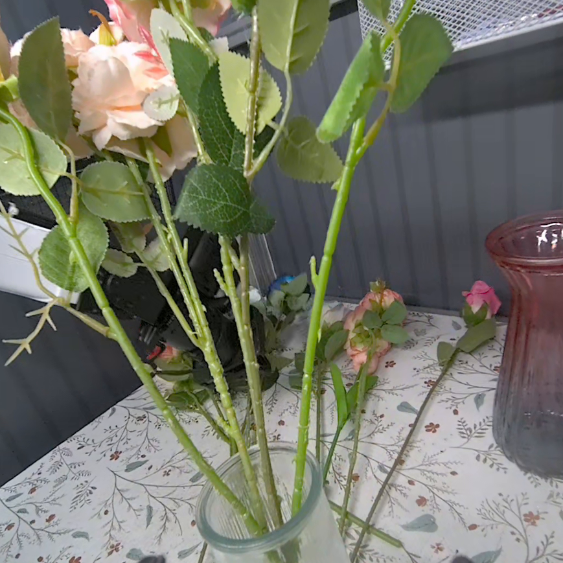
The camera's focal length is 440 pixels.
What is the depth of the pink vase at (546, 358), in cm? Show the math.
True span ≈ 22.5 cm
Opposite edges: (538, 473), (558, 210)
Span in pixels = √((558 - 538)² + (473 - 210)²) = 264 px
Depth = focal length · true span / span in pixels = 440 · 22.5 / 264 = 37.5 cm
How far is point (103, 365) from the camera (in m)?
0.78
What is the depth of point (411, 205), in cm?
70.9
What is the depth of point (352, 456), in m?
0.49
